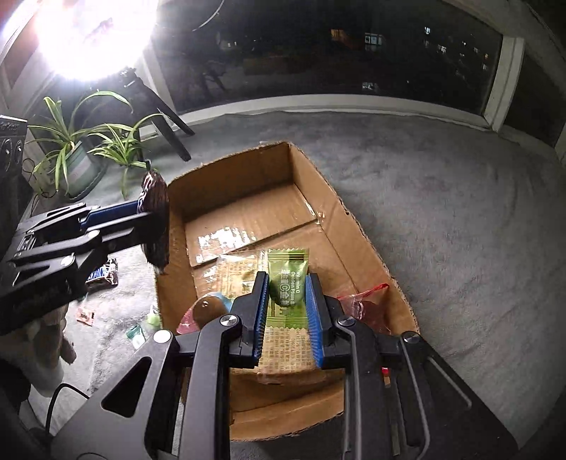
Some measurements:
(1) Compare the depth of the spot at (x=152, y=182) and the spot at (x=345, y=229); which is closer to the camera?
A) the spot at (x=345, y=229)
B) the spot at (x=152, y=182)
Solution: B) the spot at (x=152, y=182)
(2) The spot at (x=147, y=77) or the green candy seen at (x=287, y=280), which one's closer?
A) the spot at (x=147, y=77)
B) the green candy seen at (x=287, y=280)
Solution: B) the green candy seen at (x=287, y=280)
(3) is the camera less than 400 millimeters away from the spot at (x=168, y=298)
A) No
B) Yes
Solution: B) Yes
(4) From where the camera stands, is the cardboard box seen at (x=248, y=177) or the spot at (x=166, y=260) closer?
A) the spot at (x=166, y=260)
B) the cardboard box seen at (x=248, y=177)
Solution: A) the spot at (x=166, y=260)
(5) What's the distance to the spot at (x=384, y=178) from the camera position?
A) 280 millimeters
B) 425 millimeters
Solution: A) 280 millimeters
